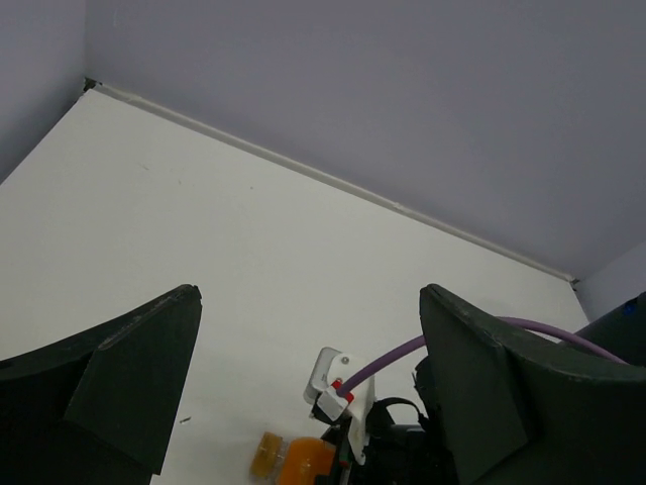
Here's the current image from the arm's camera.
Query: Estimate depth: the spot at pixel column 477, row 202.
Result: 33.4 in
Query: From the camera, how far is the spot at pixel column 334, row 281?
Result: 24.0 in
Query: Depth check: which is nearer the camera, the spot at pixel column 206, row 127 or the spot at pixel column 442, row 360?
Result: the spot at pixel column 442, row 360
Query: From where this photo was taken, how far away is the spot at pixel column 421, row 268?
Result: 28.8 in
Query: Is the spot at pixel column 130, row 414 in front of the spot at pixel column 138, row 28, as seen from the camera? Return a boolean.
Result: true
